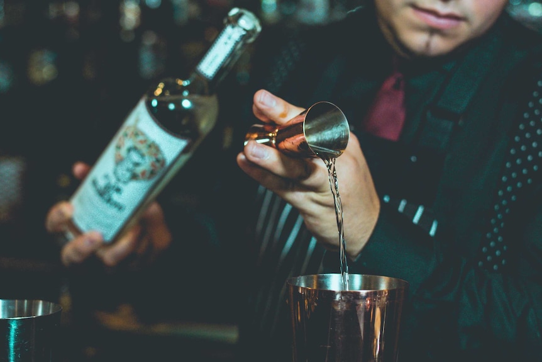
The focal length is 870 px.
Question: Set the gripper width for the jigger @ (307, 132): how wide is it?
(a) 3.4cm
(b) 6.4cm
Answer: a

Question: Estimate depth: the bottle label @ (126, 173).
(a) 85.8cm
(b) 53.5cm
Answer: a

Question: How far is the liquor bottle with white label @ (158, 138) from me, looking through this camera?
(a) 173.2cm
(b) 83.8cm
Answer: b

